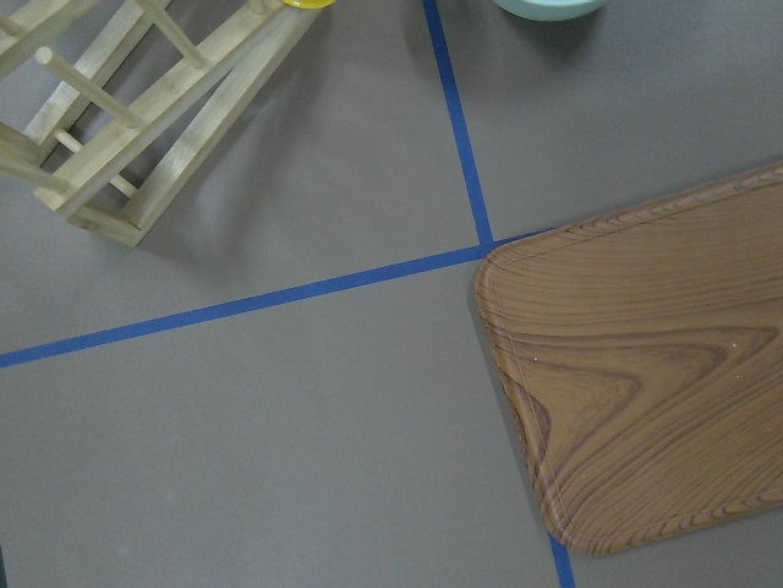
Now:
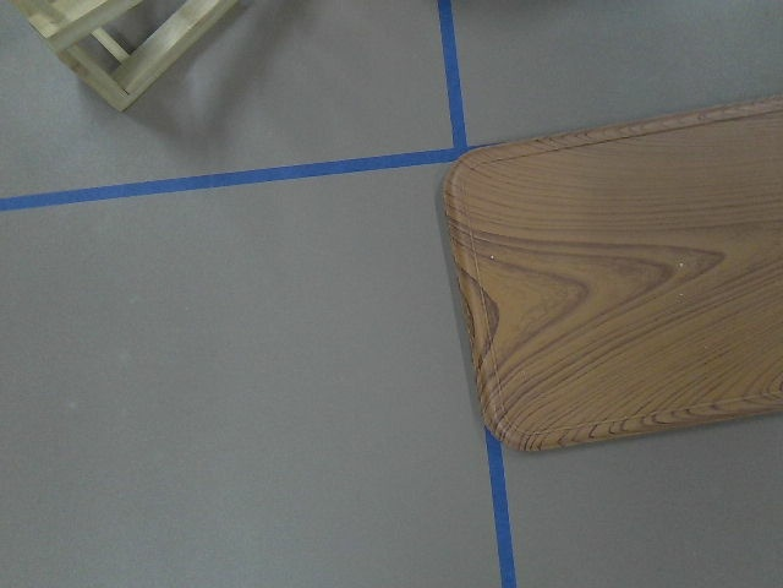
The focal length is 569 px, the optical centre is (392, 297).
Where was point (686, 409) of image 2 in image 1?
[757, 497]
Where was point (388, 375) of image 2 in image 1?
[442, 490]
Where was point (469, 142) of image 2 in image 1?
[495, 237]
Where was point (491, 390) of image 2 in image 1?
[551, 498]
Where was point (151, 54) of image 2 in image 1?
[159, 185]
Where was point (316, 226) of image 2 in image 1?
[348, 342]
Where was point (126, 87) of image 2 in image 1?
[137, 223]
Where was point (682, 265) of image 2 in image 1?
[734, 345]
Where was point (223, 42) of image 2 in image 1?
[229, 161]
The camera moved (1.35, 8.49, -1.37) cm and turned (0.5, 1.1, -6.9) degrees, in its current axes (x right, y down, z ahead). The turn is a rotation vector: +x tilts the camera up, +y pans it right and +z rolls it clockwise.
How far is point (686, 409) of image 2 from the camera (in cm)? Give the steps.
Match in image 1: (757, 497)
Lens distortion: small
With the camera's turn undone = (757, 497) rotated by (-0.5, -1.1, 6.9) degrees = (716, 542)
Parallax in y = 542 - 409 = 133 px
Pixels from centre = 542 - 297 = 245 px
Depth = (focal length · move down - pixels from centre · move ahead) / parallax = (569 · 8.49 - 245 · (-1.37)) / 133 = (4830.81 - (-335.65)) / 133 = 5166.46 / 133 = 38.8 cm
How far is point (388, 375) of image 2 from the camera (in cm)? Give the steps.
Match in image 1: (442, 490)
Lens distortion: small
With the camera's turn undone = (442, 490) rotated by (-0.5, -1.1, 6.9) degrees = (407, 499)
Parallax in y = 499 - 375 = 124 px
Pixels from centre = 499 - 297 = 202 px
Depth = (focal length · move down - pixels from centre · move ahead) / parallax = (569 · 8.49 - 202 · (-1.37)) / 124 = (4830.81 - (-276.74)) / 124 = 5107.55 / 124 = 41.2 cm
